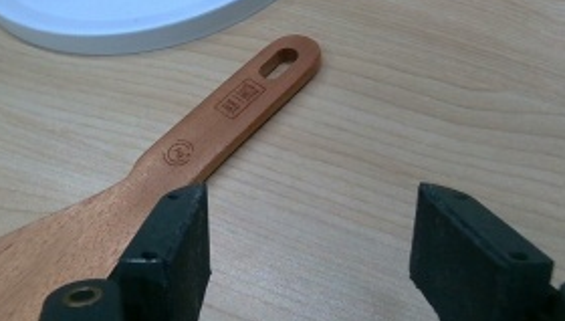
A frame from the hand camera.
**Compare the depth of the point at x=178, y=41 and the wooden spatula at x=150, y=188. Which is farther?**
point at x=178, y=41

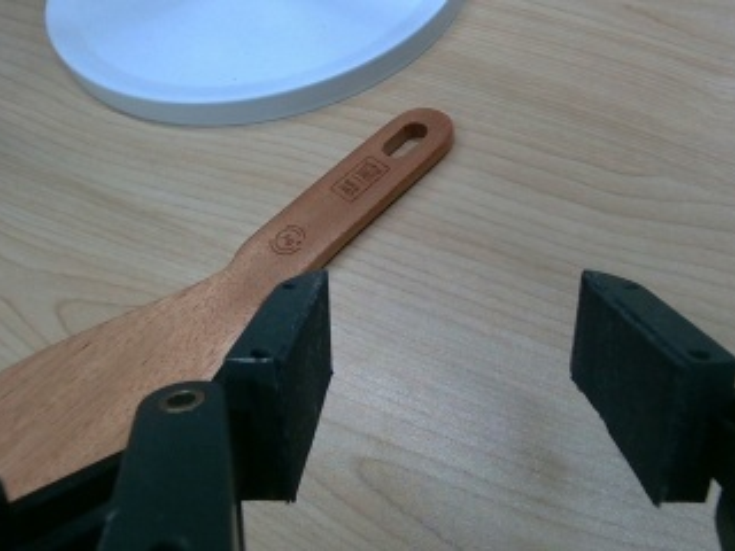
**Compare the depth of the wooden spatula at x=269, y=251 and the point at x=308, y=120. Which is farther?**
point at x=308, y=120

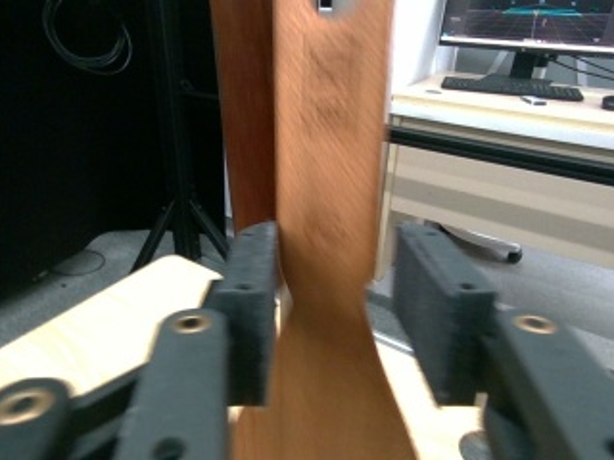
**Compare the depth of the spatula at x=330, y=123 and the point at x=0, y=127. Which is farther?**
point at x=0, y=127

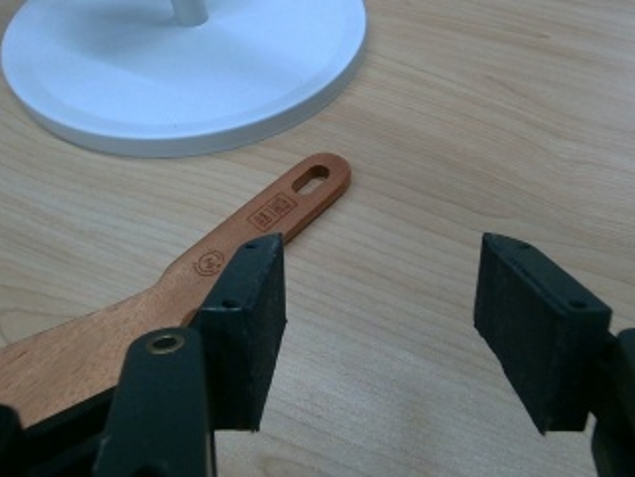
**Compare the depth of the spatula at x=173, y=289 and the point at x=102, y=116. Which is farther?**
point at x=102, y=116

